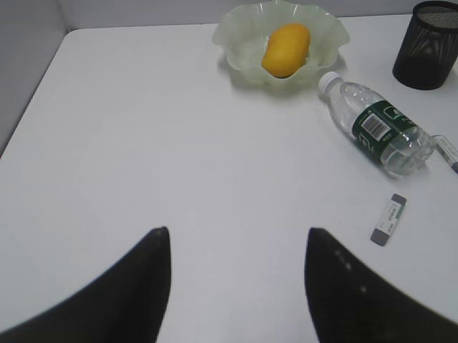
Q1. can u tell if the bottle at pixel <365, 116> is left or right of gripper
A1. right

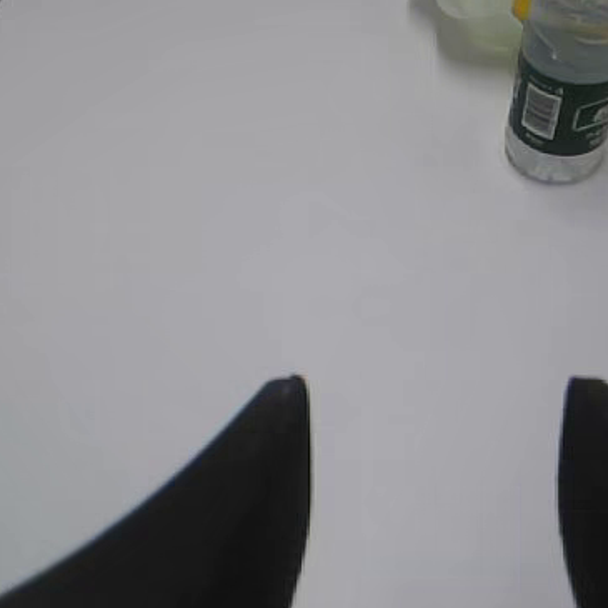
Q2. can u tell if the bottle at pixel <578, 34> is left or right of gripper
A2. right

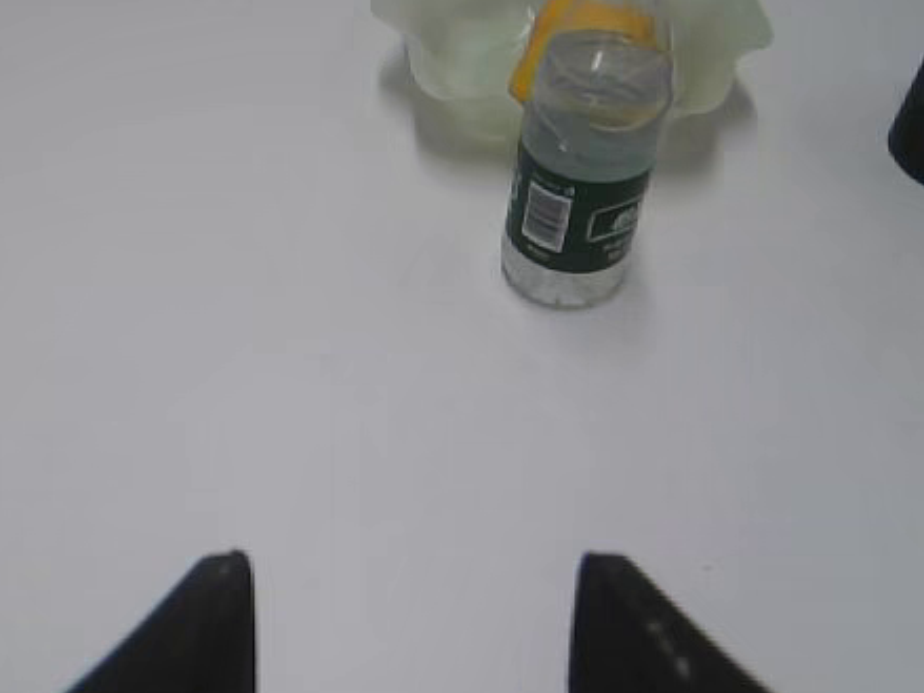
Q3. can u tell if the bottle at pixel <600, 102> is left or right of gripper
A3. right

